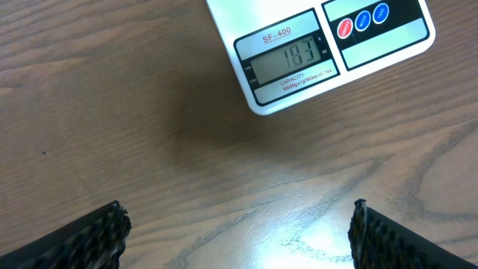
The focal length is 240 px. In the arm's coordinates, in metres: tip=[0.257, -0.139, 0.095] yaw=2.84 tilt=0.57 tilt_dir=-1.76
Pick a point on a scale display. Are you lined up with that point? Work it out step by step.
Scale display: pixel (290, 63)
Where the gripper would land: (246, 189)
Offset right in the picture ≈ 0.034 m
Offset up in the picture ≈ 0.096 m
Picture right, in the arm's axes = (cos(yaw), sin(yaw)) = (cos(2.84), sin(2.84)) = (-0.955, 0.297)
Picture up, in the arm's axes = (-sin(yaw), cos(yaw)) = (-0.297, -0.955)
Move = offset right * picture right + offset up * picture up = 0.034 * (-0.955, 0.297) + 0.096 * (-0.297, -0.955) = (-0.061, -0.082) m
New position = tip + move = (0.257, -0.139) + (-0.061, -0.082) = (0.196, -0.221) m
Distance to move = sqrt((-0.061)^2 + (-0.082)^2) = 0.102 m
Lined up (within 0.02 m)? 0.102 >= 0.02, so no
